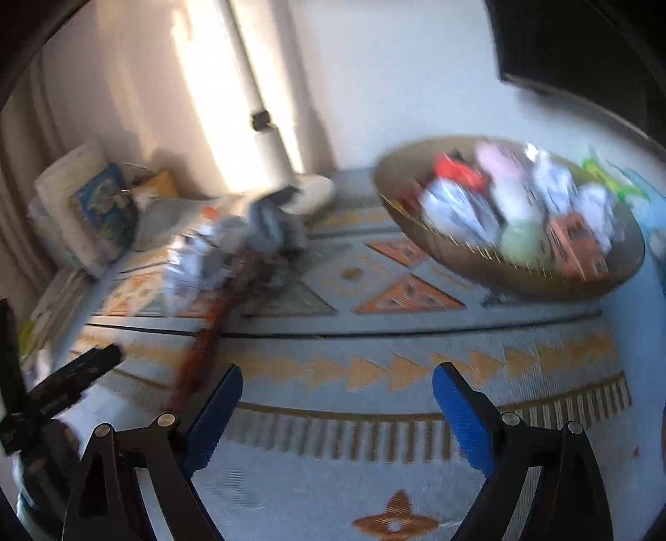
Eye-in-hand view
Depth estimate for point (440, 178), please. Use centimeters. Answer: About 16.1 cm.
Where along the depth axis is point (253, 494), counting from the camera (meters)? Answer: That's 0.115 m.
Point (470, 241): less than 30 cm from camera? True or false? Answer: true
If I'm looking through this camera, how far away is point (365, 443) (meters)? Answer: The camera is 0.128 m from point (365, 443).
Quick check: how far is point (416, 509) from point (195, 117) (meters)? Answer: They're about 0.566 m apart.
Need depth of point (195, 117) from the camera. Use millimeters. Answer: Point (195, 117) sits about 323 mm away.
